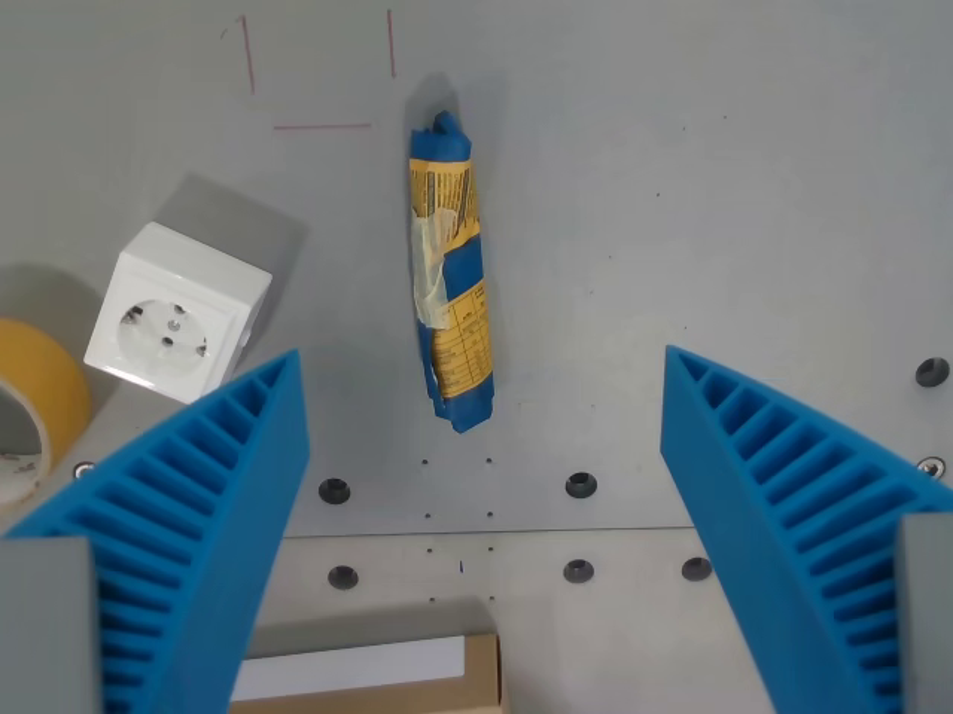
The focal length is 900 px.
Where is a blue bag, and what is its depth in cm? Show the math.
Location: (451, 275)
Opposite edges: (433, 117), (463, 431)
Span in pixels = √((463 - 433)² + (431 - 117)²) = 315 px
True span ≈ 15.5 cm
Depth = focal length · true span / span in pixels = 900 · 15.5 / 315 = 44.3 cm
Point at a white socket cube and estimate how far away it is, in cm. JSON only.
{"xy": [179, 313], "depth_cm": 43.0}
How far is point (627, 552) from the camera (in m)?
0.535
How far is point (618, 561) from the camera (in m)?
0.538
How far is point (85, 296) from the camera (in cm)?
46.0
